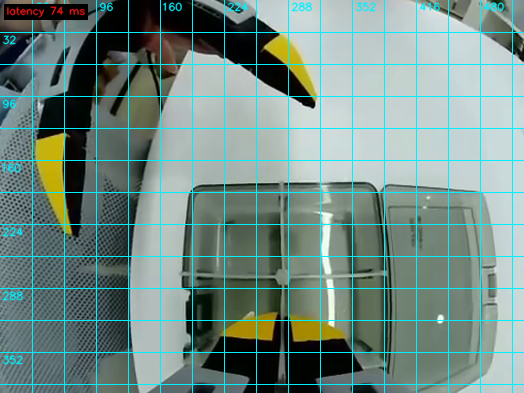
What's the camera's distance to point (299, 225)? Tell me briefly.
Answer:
166 mm or so.
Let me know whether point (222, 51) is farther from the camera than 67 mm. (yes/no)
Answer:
yes
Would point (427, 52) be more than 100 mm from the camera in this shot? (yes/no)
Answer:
yes
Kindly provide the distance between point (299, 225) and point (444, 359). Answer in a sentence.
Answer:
They're about 158 mm apart.
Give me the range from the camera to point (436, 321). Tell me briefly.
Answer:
Close to 103 mm.
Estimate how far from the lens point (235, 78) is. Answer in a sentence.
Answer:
It's roughly 238 mm from the lens.
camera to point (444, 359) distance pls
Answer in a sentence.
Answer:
It's roughly 90 mm from the lens.
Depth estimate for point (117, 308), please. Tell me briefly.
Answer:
Somewhere near 186 mm.
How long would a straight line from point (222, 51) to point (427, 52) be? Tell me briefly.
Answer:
Around 349 mm.
